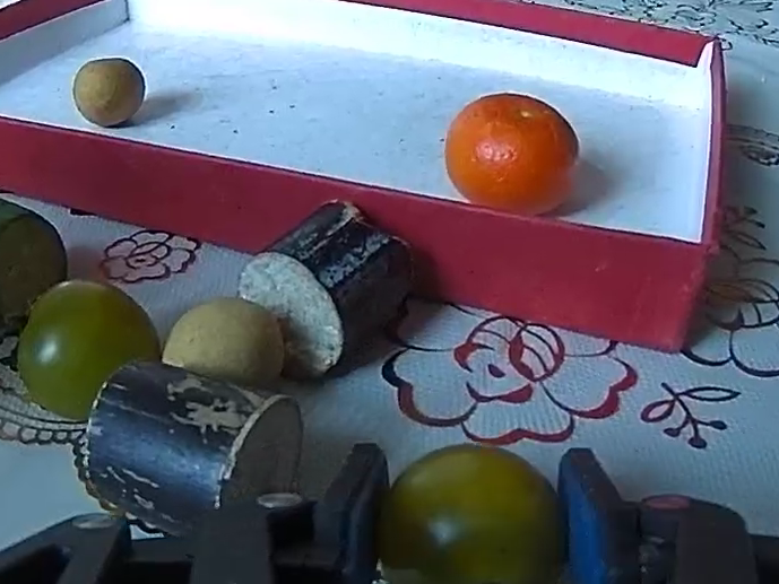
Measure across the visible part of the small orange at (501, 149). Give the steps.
True span ~ 4.1 cm
Edge pixels: (447, 137), (575, 166)
Apparent span = sqrt((575 - 447)**2 + (166 - 137)**2) = 131 px
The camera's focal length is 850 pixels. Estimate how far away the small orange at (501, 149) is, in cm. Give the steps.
Distance from the camera = focal length * true span / apparent span = 850 * 4.1 / 131 = 26.6 cm
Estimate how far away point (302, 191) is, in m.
0.223
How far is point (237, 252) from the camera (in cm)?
24.7
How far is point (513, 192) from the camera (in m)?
0.258
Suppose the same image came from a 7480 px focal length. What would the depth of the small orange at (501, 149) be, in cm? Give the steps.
Distance from the camera = focal length * true span / apparent span = 7480 * 4.1 / 131 = 234.1 cm
